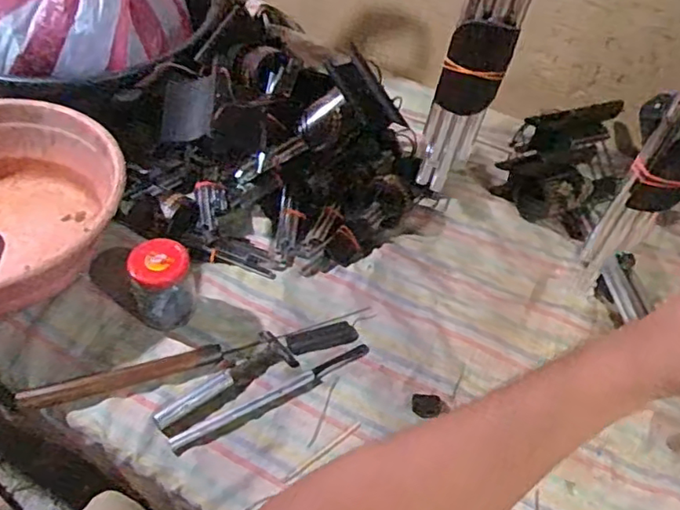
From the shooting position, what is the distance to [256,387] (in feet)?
2.140

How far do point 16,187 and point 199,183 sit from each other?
261 millimetres

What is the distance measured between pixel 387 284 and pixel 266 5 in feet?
1.815

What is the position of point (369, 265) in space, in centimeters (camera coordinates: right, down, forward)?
(3.8, 1.4, 77.2)

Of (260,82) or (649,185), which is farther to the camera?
(260,82)

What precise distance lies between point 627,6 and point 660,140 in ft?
1.471

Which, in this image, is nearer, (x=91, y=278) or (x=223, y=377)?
(x=223, y=377)

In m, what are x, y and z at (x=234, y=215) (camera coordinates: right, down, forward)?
(-0.141, -0.053, 0.794)

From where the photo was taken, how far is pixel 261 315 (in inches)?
28.06

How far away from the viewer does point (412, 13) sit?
946mm

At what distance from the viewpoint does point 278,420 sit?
0.627 m

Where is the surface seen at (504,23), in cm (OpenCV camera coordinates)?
(12.9, -18.2, 48.1)

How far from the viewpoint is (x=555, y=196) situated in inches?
32.33

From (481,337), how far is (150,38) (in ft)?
2.078

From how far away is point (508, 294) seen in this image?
30.24 inches

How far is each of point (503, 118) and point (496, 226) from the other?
0.672ft

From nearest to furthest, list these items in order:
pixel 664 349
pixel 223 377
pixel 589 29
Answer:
pixel 664 349, pixel 223 377, pixel 589 29

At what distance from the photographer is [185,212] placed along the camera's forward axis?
0.759 meters

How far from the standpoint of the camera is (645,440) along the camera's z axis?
63.9cm

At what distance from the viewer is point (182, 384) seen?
640 mm

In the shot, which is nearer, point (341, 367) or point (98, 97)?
point (341, 367)

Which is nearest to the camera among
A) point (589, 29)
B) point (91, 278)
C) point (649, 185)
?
point (649, 185)

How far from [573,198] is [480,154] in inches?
6.39
